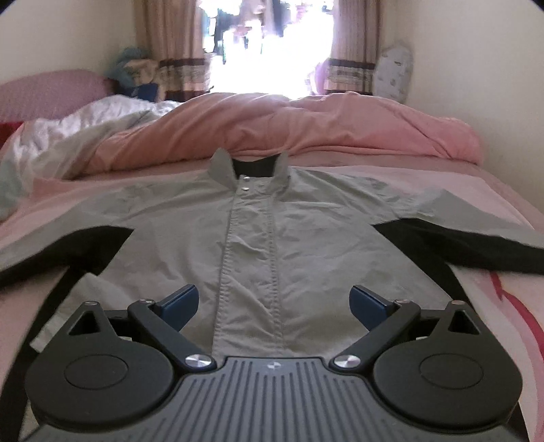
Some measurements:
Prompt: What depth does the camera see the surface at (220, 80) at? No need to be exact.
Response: Its depth is about 2.3 meters.

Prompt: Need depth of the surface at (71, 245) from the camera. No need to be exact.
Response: Looks like 0.3 meters.

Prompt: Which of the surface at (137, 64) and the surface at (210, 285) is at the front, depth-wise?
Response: I'd say the surface at (210, 285).

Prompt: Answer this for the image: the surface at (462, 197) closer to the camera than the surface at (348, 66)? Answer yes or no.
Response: Yes.

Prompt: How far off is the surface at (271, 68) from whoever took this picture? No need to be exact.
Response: About 2.5 meters.

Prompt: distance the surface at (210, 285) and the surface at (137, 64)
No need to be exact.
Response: It's about 2.5 meters.

